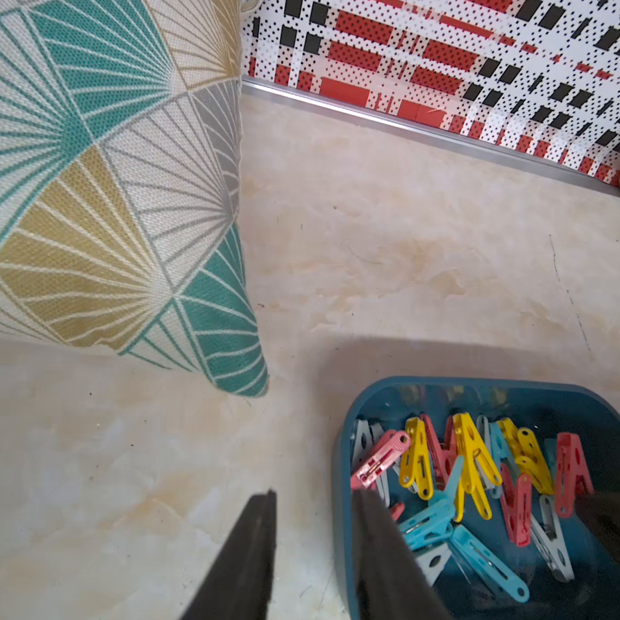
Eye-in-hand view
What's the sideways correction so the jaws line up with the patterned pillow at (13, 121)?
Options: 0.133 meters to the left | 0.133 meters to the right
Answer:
0.133 meters to the left
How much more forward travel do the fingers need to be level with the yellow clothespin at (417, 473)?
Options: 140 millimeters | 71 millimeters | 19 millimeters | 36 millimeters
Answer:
140 millimeters
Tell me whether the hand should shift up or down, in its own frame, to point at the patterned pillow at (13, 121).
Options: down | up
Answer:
up
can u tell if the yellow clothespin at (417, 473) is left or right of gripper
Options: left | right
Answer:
right
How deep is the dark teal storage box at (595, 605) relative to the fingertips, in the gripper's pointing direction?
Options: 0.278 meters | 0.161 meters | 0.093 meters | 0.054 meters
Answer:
0.093 meters
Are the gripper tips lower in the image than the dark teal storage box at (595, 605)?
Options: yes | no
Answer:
no
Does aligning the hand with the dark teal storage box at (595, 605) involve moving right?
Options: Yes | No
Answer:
Yes
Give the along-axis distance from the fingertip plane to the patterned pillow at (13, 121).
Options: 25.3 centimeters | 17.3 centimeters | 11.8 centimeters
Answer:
11.8 centimeters
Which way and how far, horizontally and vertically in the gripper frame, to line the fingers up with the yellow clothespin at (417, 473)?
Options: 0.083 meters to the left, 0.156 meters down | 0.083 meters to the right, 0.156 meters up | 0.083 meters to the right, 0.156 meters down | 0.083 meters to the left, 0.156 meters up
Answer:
0.083 meters to the right, 0.156 meters down
